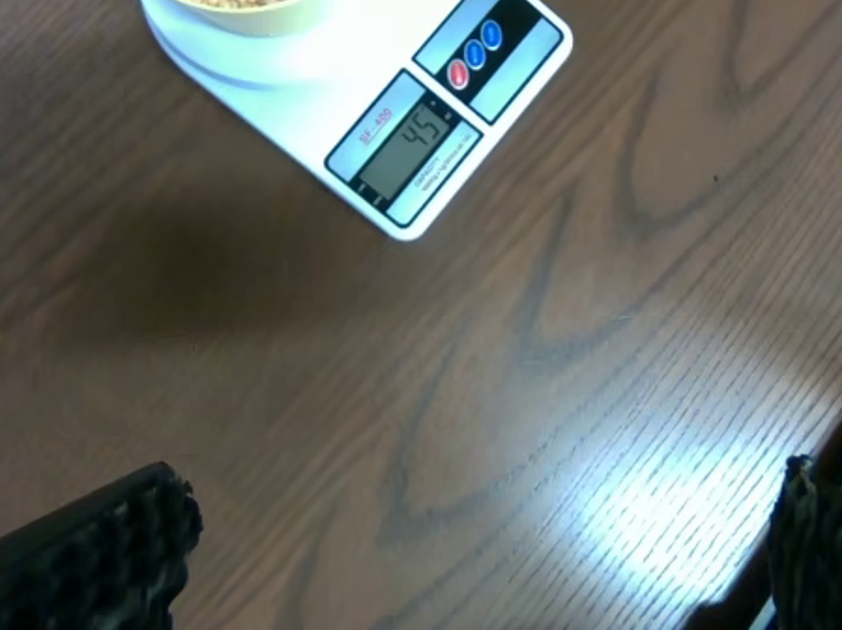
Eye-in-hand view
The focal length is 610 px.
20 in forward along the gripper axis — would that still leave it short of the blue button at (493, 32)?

no

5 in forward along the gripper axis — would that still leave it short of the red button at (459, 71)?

yes

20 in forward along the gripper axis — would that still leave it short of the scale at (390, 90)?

no

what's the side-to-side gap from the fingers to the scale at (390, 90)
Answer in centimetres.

5.1 cm to the left

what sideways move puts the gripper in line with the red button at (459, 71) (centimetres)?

1.5 cm to the left

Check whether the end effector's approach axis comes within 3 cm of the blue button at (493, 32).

no

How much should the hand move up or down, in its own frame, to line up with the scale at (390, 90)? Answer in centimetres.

2.8 cm up

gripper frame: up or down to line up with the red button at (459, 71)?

up

